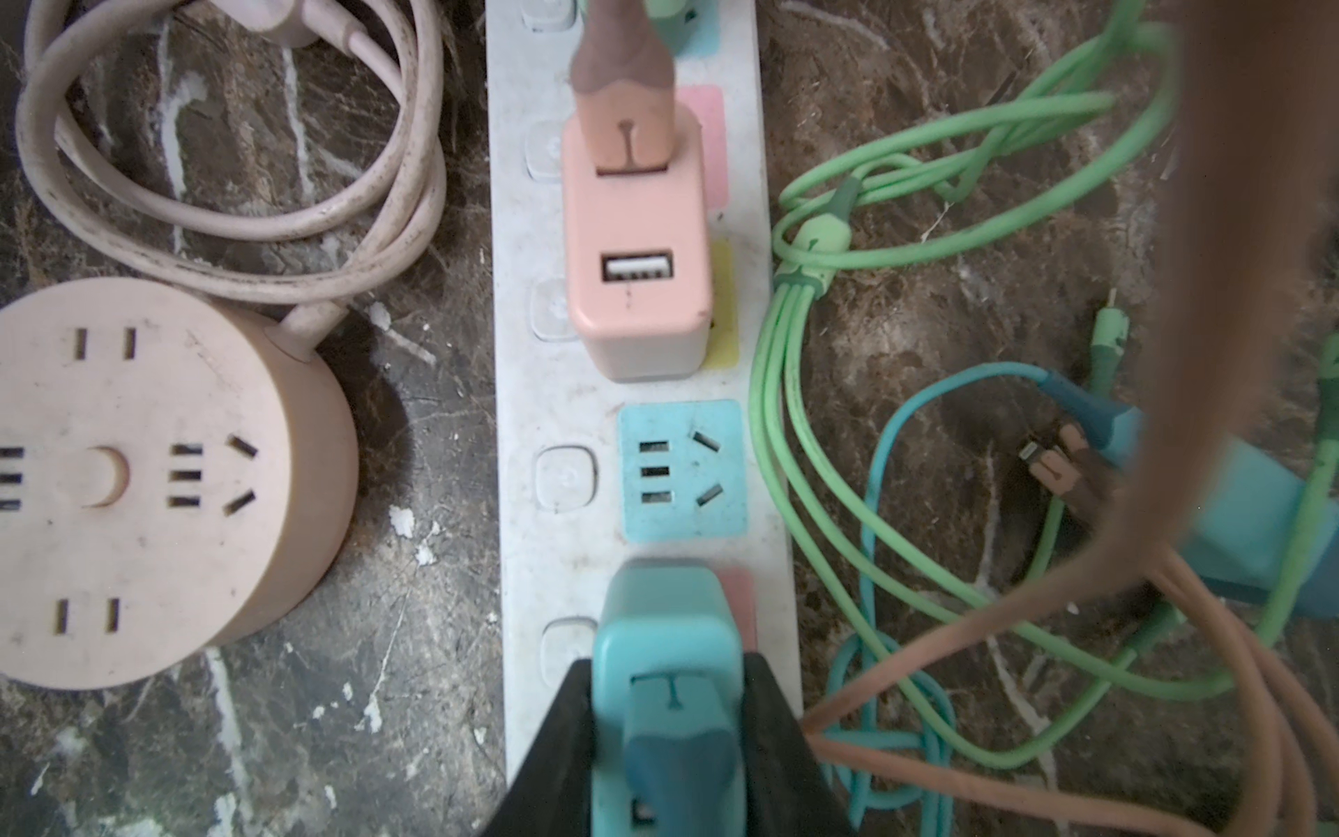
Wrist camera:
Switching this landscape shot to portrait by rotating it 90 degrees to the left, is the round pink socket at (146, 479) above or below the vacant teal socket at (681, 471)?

Below.

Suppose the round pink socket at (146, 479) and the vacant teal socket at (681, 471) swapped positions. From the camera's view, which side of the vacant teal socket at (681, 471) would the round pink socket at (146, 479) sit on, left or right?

Right.

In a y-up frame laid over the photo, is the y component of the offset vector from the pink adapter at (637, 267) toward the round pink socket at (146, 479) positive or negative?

Negative.

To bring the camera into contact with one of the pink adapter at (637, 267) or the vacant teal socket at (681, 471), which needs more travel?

The vacant teal socket.

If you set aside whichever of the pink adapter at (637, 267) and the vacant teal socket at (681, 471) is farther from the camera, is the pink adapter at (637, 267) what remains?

Yes.

